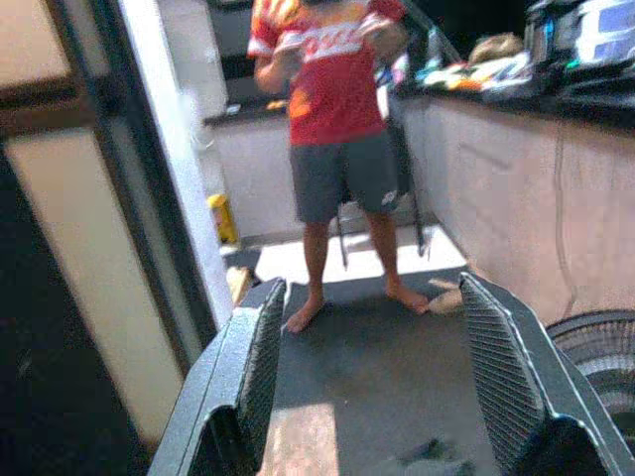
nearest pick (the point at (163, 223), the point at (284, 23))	The point at (163, 223)
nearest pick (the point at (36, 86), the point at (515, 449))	The point at (515, 449)
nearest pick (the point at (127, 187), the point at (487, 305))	The point at (487, 305)
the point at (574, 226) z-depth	96.7 centimeters
